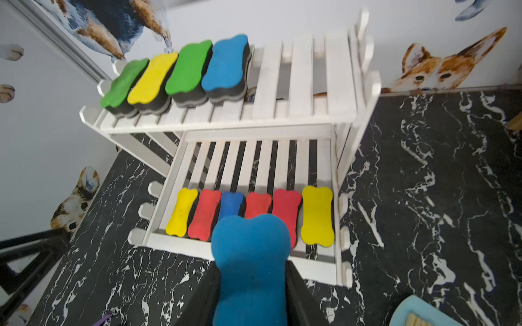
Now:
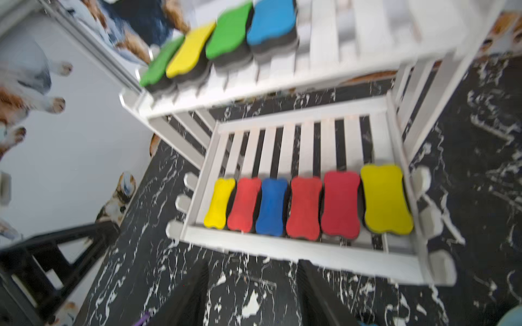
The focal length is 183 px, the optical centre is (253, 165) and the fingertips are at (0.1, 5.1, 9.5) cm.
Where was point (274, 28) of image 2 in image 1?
[225, 82]
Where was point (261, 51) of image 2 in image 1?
[214, 96]
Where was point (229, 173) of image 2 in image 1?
[193, 183]
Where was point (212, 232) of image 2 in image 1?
[173, 239]
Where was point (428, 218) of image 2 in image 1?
[343, 234]
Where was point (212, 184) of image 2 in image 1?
[176, 193]
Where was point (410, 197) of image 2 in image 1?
[335, 216]
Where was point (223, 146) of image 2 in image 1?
[191, 153]
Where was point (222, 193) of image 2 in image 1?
[185, 203]
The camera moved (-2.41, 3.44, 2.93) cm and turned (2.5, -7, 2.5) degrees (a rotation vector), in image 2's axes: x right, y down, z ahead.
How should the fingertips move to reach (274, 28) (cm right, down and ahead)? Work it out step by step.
In image 1: (225, 82)
Lens distortion: small
With the camera's turn undone = (225, 82) rotated by (-2.5, 7, -2.5) degrees = (245, 93)
Shift in y = 93 - 28 = 65 px
Pixels from centre = 93 - 165 = -72 px
Depth = (focal length × move down - pixels from centre × move ahead) / shift = (183 × 3.44 - (-72) × 2.93) / 65 = (629.52 - (-210.96)) / 65 = 840.48 / 65 = 12.9 cm
Right of the camera ≈ 1.6 cm
Down from the camera ≈ -9.0 cm
Offset = (right, down, depth) - fingertips = (1.6, -9.0, 12.9) - (0.1, 5.1, 9.5) = (1.5, -14.1, 3.4) cm
Between the fingers? no
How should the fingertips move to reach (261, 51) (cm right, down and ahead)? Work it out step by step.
In image 1: (214, 96)
Lens distortion: small
With the camera's turn undone = (214, 96) rotated by (-2.5, 7, -2.5) degrees = (235, 107)
Shift in y = 107 - 51 = 56 px
Pixels from centre = 107 - 165 = -58 px
Depth = (focal length × move down - pixels from centre × move ahead) / shift = (183 × 3.44 - (-58) × 2.93) / 56 = (629.52 - (-169.94)) / 56 = 799.46 / 56 = 14.3 cm
Right of the camera ≈ 0.7 cm
Down from the camera ≈ -8.3 cm
Offset = (right, down, depth) - fingertips = (0.7, -8.3, 14.3) - (0.1, 5.1, 9.5) = (0.6, -13.4, 4.8) cm
Between the fingers? no
